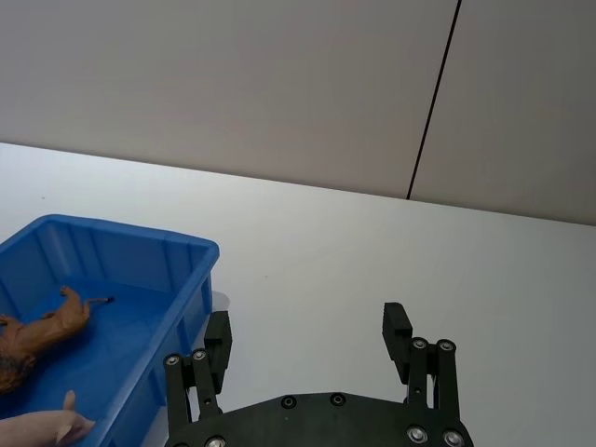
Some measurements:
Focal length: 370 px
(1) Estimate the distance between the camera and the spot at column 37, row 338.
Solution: 0.280 m.
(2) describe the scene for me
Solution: A blue plastic bin sits on a white table at the left, with a brown animal figure and a pale pink one inside. The black gripper reaches in from the bottom edge, and the rest of the visible tabletop is clear. Behind the table is a plain light wall or panel with a dark line running down it.
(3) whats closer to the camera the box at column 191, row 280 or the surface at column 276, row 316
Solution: The box at column 191, row 280.
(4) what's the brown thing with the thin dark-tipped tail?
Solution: a toy lion
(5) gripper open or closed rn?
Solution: It's open, with a wide gap between the fingers.
